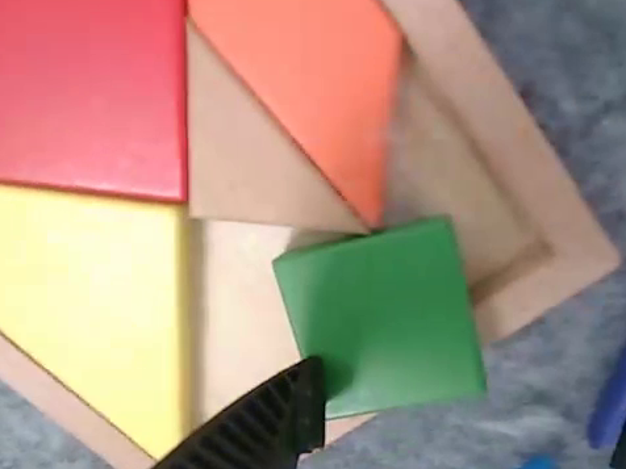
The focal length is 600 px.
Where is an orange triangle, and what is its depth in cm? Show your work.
Location: (304, 75)
Edges: (267, 109), (383, 9)
Size in pixels = √((383 − 267)² + (109 − 9)²) = 153 px
Actual size ≈ 2.5 cm
Distance = focal length × actual size / size in pixels = 600 × 2.5 / 153 = 9.8 cm
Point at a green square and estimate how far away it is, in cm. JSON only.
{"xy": [383, 312], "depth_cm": 11.8}
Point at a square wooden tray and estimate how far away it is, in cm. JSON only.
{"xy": [528, 167], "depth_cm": 11.0}
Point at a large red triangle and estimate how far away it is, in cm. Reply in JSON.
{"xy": [61, 75], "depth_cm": 10.3}
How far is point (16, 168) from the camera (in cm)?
11.1
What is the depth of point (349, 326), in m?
0.120
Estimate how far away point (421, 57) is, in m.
0.102
